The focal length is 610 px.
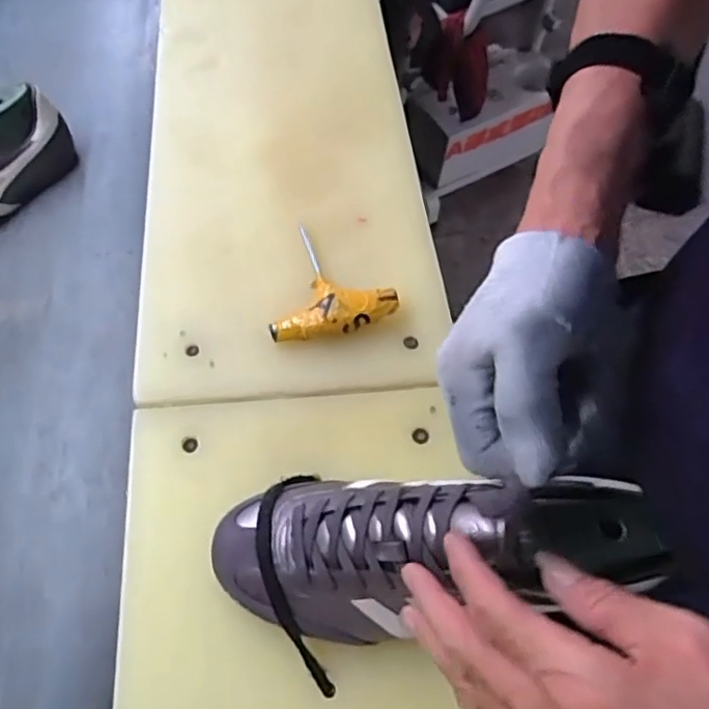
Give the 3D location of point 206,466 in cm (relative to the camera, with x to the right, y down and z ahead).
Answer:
(-11.5, 8.5, 46.4)

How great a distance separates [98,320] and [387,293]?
0.280 metres

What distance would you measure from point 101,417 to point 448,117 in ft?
3.281

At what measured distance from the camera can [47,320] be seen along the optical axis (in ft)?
1.831

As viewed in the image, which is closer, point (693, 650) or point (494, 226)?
point (693, 650)

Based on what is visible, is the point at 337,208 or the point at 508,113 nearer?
the point at 337,208

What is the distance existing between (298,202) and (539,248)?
0.340 metres

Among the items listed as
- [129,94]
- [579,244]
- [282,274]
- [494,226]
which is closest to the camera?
[579,244]

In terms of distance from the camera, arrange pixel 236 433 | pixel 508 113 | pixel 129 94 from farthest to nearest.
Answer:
pixel 508 113, pixel 129 94, pixel 236 433

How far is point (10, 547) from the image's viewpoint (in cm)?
48.1

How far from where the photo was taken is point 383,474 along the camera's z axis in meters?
0.472

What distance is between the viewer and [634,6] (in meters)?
0.327

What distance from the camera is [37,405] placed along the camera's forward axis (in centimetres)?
52.1

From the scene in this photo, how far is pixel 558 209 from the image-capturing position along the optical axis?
0.303 metres

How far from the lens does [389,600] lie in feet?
1.262

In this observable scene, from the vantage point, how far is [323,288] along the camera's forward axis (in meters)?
0.506

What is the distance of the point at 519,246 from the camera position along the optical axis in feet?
0.990

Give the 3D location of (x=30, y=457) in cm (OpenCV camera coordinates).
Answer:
(-28.4, 9.0, 50.8)

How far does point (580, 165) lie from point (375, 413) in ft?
0.792

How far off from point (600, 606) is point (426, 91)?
115.1 centimetres

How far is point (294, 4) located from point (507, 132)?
0.737 metres

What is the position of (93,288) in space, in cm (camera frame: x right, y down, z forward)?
(-26.2, -6.6, 57.7)

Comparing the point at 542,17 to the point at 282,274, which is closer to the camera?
the point at 282,274
